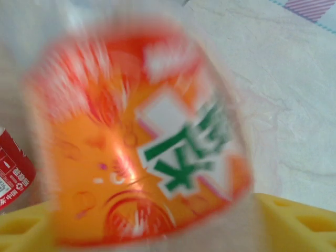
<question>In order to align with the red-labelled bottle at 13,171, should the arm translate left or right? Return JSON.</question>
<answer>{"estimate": "left"}</answer>
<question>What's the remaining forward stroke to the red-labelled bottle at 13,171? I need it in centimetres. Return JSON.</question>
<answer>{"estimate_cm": 6.4}</answer>
